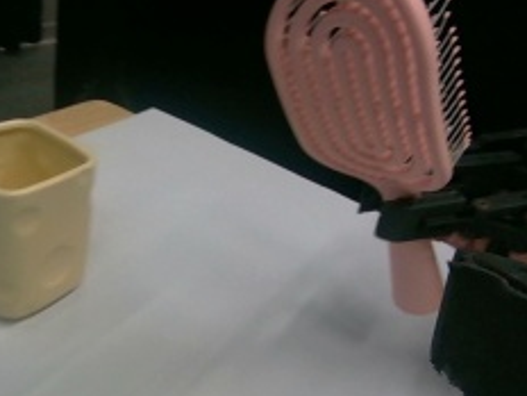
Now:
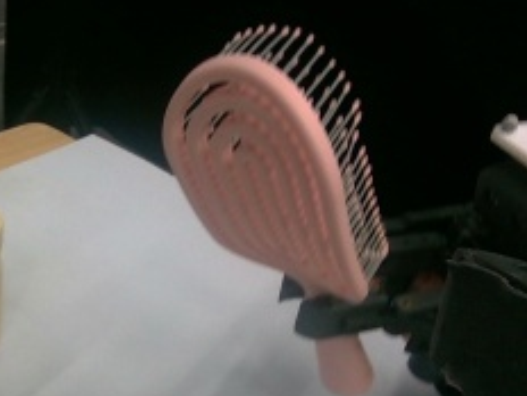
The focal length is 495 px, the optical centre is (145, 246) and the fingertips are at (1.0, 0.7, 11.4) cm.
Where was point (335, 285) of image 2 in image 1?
[418, 175]
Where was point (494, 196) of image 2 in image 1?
out of view
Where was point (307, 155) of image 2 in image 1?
[406, 27]
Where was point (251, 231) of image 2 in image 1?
[339, 130]
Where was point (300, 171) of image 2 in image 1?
[398, 46]
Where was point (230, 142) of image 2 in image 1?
[328, 34]
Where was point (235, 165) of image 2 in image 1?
[332, 57]
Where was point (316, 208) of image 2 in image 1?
[410, 81]
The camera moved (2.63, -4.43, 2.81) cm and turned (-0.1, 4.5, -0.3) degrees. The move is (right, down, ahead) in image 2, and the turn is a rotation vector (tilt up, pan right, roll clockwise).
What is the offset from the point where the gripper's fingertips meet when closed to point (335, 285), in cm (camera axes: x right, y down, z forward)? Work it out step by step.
Match in image 1: (418, 175)
Lens distortion: small
Without the rotation = (418, 175) rotated by (0.1, -4.5, 0.3) degrees = (370, 178)
Disparity in y = 178 - 285 = -107 px
Pixels from centre = 178 - 246 = -68 px
Depth = (focal length · move down - pixels from centre · move ahead) / disparity = (495 · (-4.43) - (-68) · 2.81) / (-107) = (-2192.85 - (-191.08)) / (-107) = -2001.77 / (-107) = 18.7 cm
Right of the camera = (x - centre x) · depth / focal length = (335 - 145) · 18.7 / 495 = 7.2 cm
Down from the camera = (y - centre y) · depth / focal length = (285 - 246) · 18.7 / 495 = 1.5 cm
From the fingertips = (right, down, depth) - fingertips = (7.2, 1.5, 18.7) - (1.0, 0.7, 11.4) = (6.2, 0.8, 7.3) cm
Is that point where the fingertips would close? no
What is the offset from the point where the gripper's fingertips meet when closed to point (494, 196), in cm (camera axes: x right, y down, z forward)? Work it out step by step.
Match in image 1: out of view, so can't triangulate
Depth ≈ 23.8 cm
Right of the camera ≈ 17.0 cm
Down from the camera ≈ -2.4 cm
From the fingertips = (right, down, depth) - fingertips = (17.0, -2.4, 23.8) - (1.0, 0.7, 11.4) = (16.0, -3.1, 12.4) cm
Is that point where the fingertips would close? no
